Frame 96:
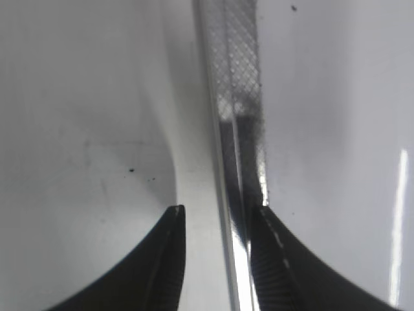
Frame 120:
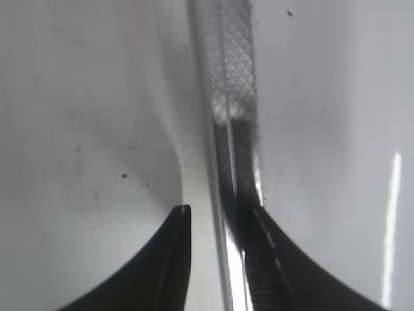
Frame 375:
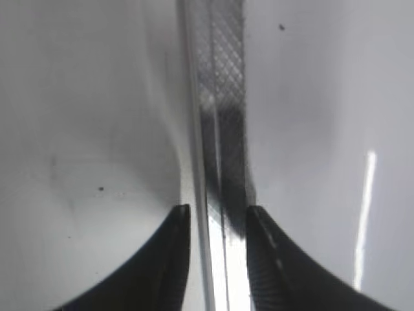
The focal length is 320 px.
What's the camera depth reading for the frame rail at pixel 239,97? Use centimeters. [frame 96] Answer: approximately 11.0 centimetres
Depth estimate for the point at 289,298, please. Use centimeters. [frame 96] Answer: approximately 6.8 centimetres
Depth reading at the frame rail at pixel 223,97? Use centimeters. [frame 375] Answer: approximately 10.8 centimetres
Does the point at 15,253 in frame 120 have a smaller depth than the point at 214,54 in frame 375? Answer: no
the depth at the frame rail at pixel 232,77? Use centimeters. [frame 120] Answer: approximately 10.7 centimetres
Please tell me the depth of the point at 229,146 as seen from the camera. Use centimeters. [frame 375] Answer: approximately 11.4 centimetres
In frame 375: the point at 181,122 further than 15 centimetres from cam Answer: no
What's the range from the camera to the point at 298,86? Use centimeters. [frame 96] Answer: approximately 11.4 centimetres
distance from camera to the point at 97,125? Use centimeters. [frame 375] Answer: approximately 11.3 centimetres
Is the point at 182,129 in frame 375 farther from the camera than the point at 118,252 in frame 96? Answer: no
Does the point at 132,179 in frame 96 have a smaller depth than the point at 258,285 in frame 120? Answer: no
